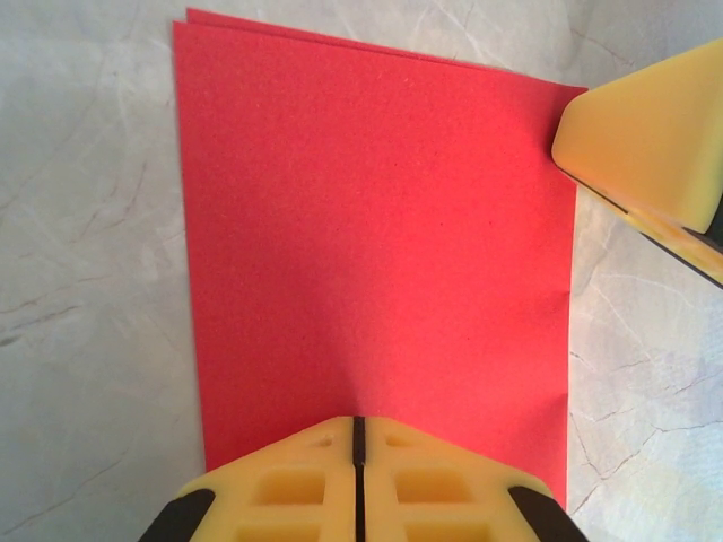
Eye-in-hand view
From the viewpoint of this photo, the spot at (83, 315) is 2.5 in away.
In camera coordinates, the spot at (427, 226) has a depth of 3.6 in.
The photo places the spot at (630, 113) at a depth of 3.3 in.
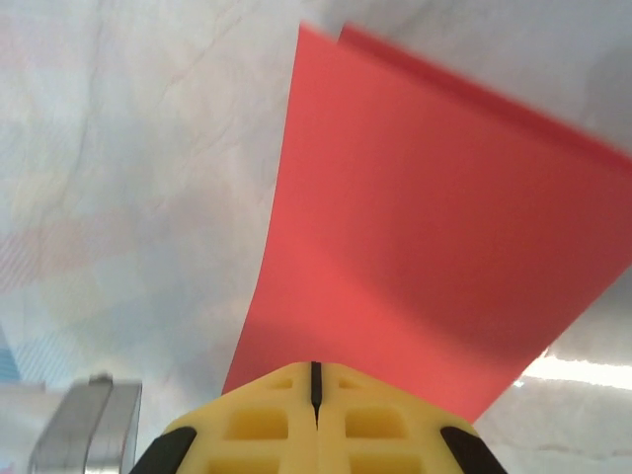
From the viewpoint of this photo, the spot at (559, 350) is 3.9 in away.
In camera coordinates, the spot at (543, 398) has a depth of 4.1 in.
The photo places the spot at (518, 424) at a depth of 4.4 in.
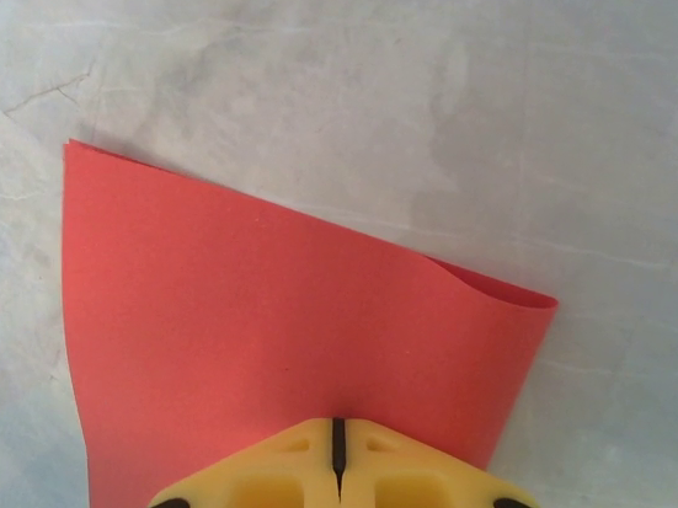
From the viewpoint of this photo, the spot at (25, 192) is 4.2 in away.
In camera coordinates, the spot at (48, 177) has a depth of 4.0 in.
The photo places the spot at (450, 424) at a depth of 3.2 in.
